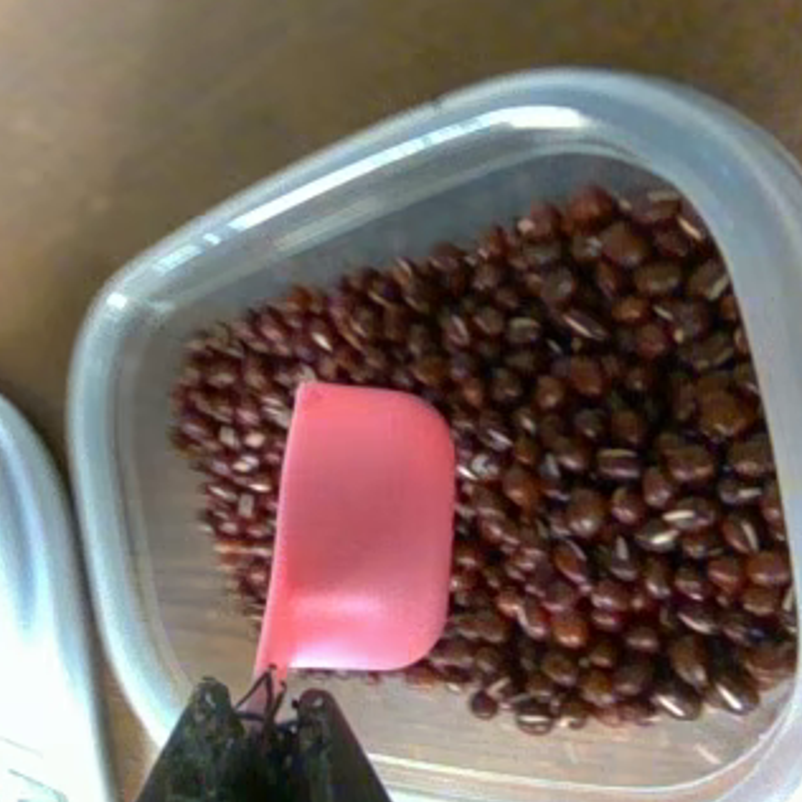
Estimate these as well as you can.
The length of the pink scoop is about 0.036 m.
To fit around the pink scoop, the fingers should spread 0.023 m.
